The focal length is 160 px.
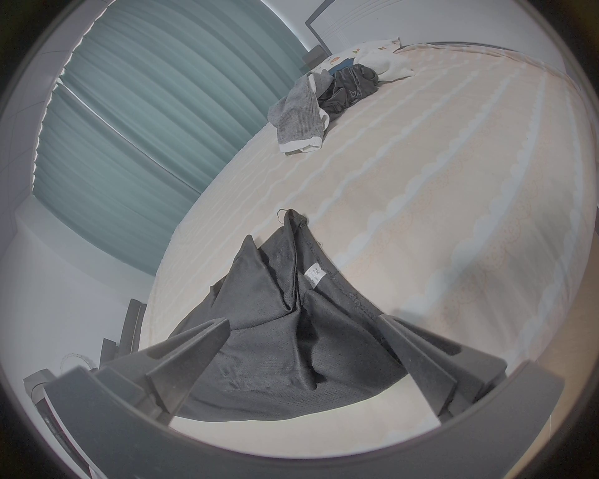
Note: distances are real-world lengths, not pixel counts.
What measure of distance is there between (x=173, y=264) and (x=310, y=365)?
81.6 centimetres

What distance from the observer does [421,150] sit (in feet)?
0.475

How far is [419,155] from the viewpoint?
0.474 feet

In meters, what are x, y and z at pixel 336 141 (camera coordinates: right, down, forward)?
(0.069, -0.180, 0.265)

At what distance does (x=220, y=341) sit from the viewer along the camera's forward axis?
76 millimetres

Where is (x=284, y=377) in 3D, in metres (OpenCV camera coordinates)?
(-0.011, 0.112, 0.107)

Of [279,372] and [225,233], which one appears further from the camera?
[225,233]

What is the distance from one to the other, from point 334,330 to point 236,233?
0.914 ft

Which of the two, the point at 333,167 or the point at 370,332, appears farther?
the point at 333,167

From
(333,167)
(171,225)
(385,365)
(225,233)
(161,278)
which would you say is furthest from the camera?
(171,225)

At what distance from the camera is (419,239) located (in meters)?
0.111

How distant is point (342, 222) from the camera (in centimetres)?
17.0

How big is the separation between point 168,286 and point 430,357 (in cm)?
79.8

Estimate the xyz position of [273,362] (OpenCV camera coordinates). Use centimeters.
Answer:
(-2.3, 10.8, 12.2)

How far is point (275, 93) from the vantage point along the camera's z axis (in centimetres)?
111.3

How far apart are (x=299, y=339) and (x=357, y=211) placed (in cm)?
13.4

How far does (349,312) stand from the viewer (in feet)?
0.377

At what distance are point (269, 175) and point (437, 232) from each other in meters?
0.362

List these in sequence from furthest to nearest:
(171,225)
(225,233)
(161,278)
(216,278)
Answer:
(171,225), (161,278), (225,233), (216,278)

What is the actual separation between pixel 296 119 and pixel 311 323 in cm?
37.2

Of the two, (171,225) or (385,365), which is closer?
(385,365)

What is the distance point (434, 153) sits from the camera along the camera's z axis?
0.132 meters

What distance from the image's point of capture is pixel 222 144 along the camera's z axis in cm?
127.7
